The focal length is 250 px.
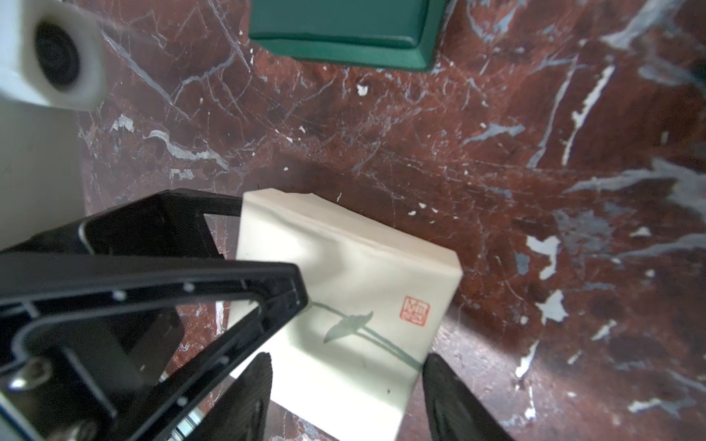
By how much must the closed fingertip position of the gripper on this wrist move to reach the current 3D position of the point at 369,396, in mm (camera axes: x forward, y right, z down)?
(3, 9, 14)

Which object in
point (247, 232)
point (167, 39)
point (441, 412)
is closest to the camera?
point (441, 412)

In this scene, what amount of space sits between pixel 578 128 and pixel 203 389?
0.156 metres

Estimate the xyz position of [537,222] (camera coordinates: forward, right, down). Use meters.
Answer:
(0.102, 0.079, 0.000)

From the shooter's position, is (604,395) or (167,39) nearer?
(604,395)

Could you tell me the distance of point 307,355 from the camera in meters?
0.103

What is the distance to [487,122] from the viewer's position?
106 mm

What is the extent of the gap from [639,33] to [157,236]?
8.35 inches

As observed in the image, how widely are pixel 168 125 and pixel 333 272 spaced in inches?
8.55

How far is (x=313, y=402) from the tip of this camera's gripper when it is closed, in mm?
27

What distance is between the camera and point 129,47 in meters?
0.234

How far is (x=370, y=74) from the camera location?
128mm

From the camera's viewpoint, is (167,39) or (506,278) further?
(167,39)

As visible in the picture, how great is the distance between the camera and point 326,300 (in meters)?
0.097

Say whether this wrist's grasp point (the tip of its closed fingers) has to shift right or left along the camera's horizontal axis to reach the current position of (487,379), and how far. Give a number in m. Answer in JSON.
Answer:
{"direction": "right", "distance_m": 0.067}

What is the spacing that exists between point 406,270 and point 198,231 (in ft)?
0.404

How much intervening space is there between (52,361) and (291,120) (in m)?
0.136

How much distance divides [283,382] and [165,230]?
9.8 cm

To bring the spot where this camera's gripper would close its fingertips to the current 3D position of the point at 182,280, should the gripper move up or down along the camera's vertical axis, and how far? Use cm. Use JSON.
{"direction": "up", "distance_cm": 3.5}

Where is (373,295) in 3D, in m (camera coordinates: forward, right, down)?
(0.091, 0.010, 0.025)

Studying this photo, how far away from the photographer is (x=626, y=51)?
85 millimetres

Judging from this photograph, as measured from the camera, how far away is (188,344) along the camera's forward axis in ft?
0.798

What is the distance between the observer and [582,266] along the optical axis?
0.317ft

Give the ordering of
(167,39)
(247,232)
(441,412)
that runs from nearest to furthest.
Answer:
1. (441,412)
2. (247,232)
3. (167,39)

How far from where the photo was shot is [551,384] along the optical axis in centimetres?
10.5

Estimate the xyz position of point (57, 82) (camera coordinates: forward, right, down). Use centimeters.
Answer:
(8.9, -10.3, -4.7)

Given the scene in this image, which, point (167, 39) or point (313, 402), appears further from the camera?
point (167, 39)
